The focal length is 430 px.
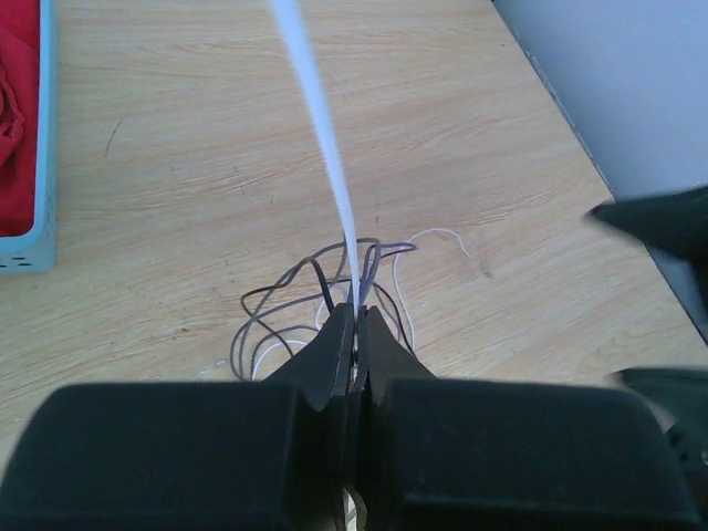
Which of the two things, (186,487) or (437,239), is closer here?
(186,487)

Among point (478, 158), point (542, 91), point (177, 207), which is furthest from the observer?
point (542, 91)

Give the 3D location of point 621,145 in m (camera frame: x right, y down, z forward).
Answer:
(0.432, -0.196, 0.694)

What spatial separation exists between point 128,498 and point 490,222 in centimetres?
55.0

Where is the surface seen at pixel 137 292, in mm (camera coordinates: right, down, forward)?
(-182, 22, 362)

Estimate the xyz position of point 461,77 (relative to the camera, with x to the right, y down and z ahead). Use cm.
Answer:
(15.4, -27.1, 61.8)

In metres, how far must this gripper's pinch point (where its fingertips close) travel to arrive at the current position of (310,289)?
0.275

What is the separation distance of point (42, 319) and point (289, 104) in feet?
1.052

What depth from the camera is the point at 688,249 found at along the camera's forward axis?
0.235 meters

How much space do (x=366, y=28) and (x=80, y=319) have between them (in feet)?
1.620

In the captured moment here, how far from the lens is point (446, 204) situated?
1.720ft

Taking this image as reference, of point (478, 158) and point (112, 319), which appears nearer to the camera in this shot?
point (112, 319)

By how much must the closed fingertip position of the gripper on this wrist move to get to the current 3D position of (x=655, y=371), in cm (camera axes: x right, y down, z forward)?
(13.1, 2.5, 2.7)

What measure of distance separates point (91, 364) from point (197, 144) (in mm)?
225

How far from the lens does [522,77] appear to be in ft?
2.207

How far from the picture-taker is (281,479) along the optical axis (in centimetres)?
3.3

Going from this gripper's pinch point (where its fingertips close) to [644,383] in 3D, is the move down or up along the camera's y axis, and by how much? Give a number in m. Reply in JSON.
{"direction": "down", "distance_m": 0.030}

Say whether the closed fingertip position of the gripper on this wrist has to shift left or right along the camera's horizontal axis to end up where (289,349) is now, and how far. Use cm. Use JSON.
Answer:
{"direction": "left", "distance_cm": 5.3}

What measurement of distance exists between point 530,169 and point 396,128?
21.0 centimetres

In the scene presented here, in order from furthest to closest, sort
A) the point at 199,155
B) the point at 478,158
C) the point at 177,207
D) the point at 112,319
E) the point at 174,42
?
the point at 478,158 > the point at 174,42 > the point at 199,155 > the point at 177,207 > the point at 112,319

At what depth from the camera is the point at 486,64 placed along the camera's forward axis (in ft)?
2.132

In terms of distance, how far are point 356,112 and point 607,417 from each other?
52.8cm

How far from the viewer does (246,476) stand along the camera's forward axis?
30 mm

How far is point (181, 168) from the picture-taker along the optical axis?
415 mm

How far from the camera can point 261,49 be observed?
50.0 centimetres

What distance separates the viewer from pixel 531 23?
746mm
